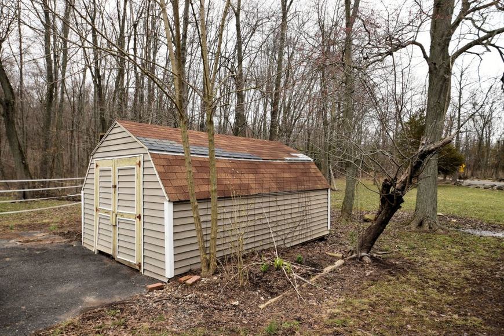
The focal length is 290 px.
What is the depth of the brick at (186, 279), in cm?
428.3
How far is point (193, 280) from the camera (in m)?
4.144
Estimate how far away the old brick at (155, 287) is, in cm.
399.5
